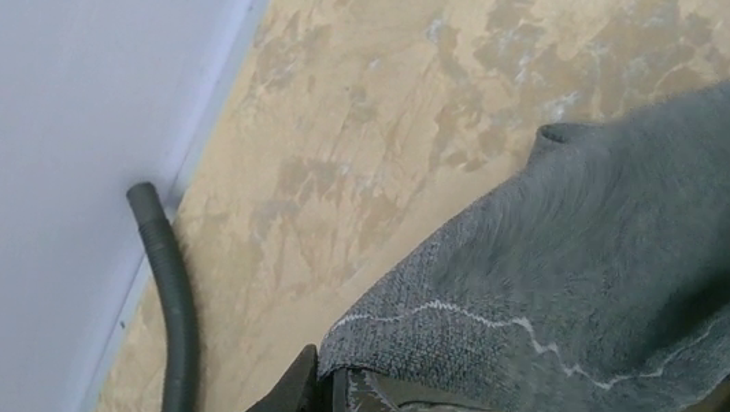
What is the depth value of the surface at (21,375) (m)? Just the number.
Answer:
0.443
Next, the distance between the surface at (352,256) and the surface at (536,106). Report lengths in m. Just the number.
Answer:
0.152
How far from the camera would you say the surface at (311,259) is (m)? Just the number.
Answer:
0.411
